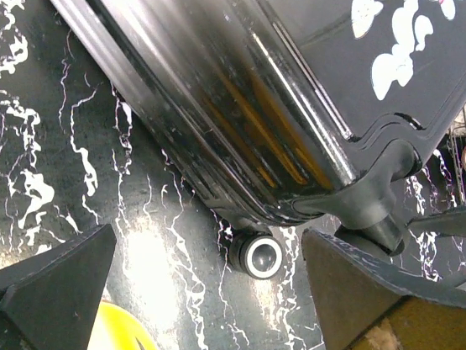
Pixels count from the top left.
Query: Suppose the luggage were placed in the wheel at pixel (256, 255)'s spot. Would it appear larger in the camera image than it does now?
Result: no
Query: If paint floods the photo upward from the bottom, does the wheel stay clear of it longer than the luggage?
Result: no
